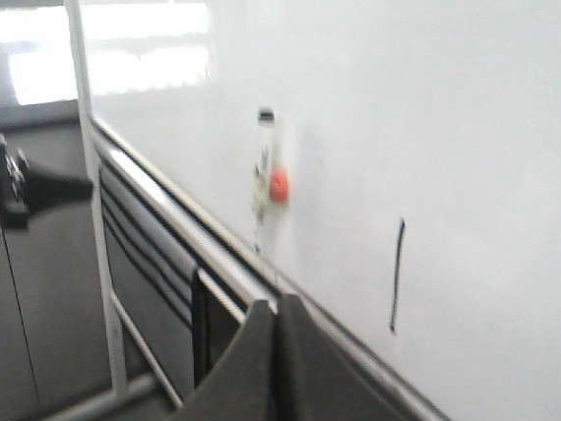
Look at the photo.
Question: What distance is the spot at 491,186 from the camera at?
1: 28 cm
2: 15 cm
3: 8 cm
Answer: 1

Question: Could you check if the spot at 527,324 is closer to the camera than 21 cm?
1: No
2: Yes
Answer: 1

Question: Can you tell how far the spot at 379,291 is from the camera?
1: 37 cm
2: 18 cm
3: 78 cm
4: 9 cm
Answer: 1

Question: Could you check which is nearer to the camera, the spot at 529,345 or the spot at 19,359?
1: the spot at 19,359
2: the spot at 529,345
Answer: 2

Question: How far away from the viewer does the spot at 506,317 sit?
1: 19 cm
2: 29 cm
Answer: 2

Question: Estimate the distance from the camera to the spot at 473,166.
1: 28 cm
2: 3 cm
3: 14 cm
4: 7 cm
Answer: 1

